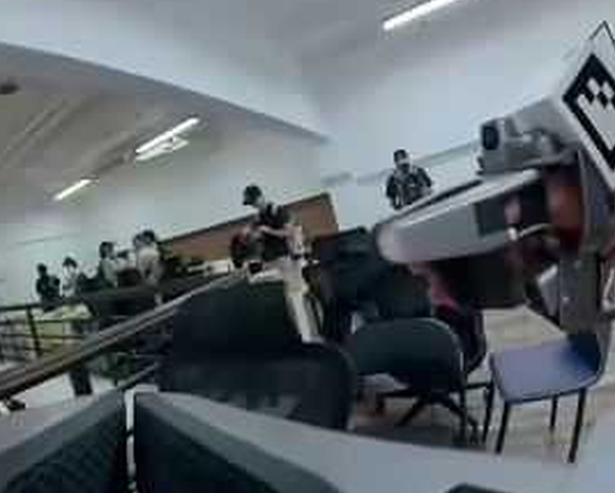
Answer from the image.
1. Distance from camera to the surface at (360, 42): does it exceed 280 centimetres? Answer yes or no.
yes
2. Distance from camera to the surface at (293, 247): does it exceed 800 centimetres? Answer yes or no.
no
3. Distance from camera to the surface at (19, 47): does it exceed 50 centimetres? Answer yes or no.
yes
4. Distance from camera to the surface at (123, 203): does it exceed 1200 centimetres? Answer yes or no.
no
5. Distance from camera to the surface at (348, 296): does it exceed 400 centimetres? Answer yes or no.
no
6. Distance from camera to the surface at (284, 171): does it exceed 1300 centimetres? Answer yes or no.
no
